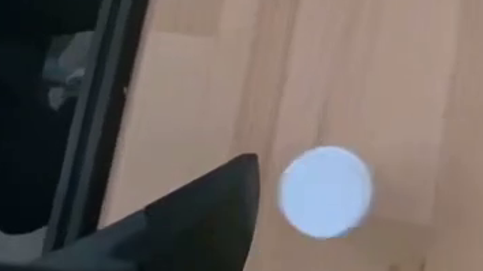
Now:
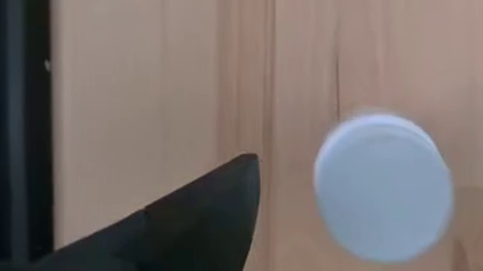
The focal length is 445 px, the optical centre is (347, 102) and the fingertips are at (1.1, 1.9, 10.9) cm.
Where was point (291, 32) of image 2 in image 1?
[293, 94]
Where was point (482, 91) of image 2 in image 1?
[426, 150]
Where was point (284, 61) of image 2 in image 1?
[285, 115]
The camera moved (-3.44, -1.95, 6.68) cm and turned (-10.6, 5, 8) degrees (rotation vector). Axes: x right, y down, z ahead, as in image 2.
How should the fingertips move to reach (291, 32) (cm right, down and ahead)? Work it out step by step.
Match in image 1: (293, 94)
Lens distortion: small
Corrected for the turn = (293, 94) rotated by (10.6, -5, -8) degrees = (245, 21)
Shift in x = 245 − 291 = -46 px
Pixels from centre = 245 − 347 = -102 px
Depth = (focal length × move right − pixels from centre × move ahead) ÷ shift = (445 × (-3.44) − (-102) × 6.68) ÷ (-46) = (-1530.8 − (-681.36)) ÷ (-46) = -849.44 ÷ (-46) = 18.5 cm
Right of the camera = (x − centre x) × depth ÷ focal length = (291 − 347) × 18.5 ÷ 445 = -2.3 cm
Down from the camera = (y − centre y) × depth ÷ focal length = (32 − 102) × 18.5 ÷ 445 = -2.9 cm
Offset = (right, down, depth) − fingertips = (-2.3, -2.9, 18.5) − (1.1, 1.9, 10.9) = (-3.4, -4.8, 7.6) cm
Between the fingers? no
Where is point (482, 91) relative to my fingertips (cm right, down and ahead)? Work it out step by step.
Match in image 1: (426, 150)
Lens distortion: small
Corrected for the turn = (426, 150) rotated by (10.6, -5, -8) degrees = (387, 59)
Shift in x = 387 − 482 = -95 px
Pixels from centre = 387 − 347 = 40 px
Depth = (focal length × move right − pixels from centre × move ahead) ÷ shift = (445 × (-3.44) − 40 × 6.68) ÷ (-95) = (-1530.8 − 267.2) ÷ (-95) = -1798 ÷ (-95) = 18.9 cm
Right of the camera = (x − centre x) × depth ÷ focal length = (482 − 347) × 18.9 ÷ 445 = 5.7 cm
Down from the camera = (y − centre y) × depth ÷ focal length = (91 − 102) × 18.9 ÷ 445 = -0.5 cm
Offset = (right, down, depth) − fingertips = (5.7, -0.5, 18.9) − (1.1, 1.9, 10.9) = (4.6, -2.4, 8.0) cm
Between the fingers? no
